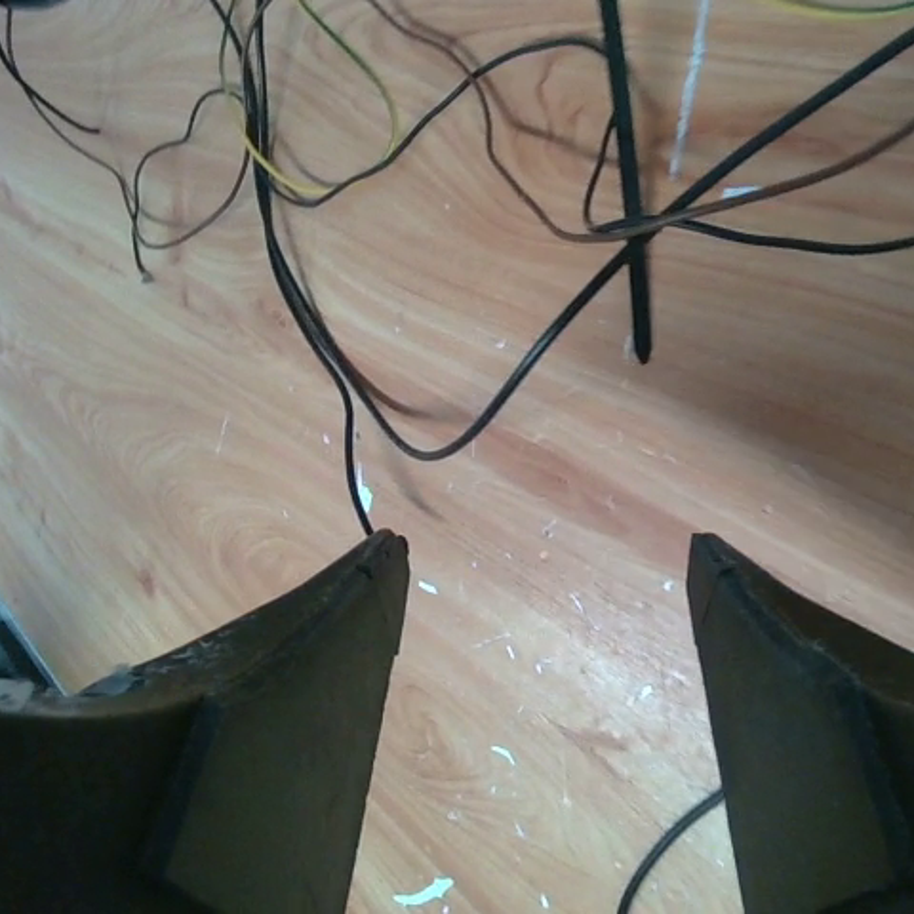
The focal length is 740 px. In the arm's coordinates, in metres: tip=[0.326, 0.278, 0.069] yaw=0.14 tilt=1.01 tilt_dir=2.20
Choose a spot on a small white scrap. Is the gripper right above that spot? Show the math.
Small white scrap: pixel (438, 886)
Where the gripper would land: (652, 523)
Offset right in the picture ≈ -0.082 m
Offset up in the picture ≈ -0.129 m
Picture right, in the arm's axes = (cos(yaw), sin(yaw)) = (cos(0.14), sin(0.14)) = (0.990, 0.140)
Picture up, in the arm's axes = (-sin(yaw), cos(yaw)) = (-0.140, 0.990)
Move = offset right · picture right + offset up · picture up = -0.082 · (0.990, 0.140) + (-0.129) · (-0.140, 0.990) = (-0.063, -0.139) m
New position = tip + move = (0.326, 0.278) + (-0.063, -0.139) = (0.263, 0.139) m
Length of the move = √((-0.063)² + (-0.139)²) = 0.153 m
Lined up (within 0.02 m)? 0.153 ≥ 0.02, so no
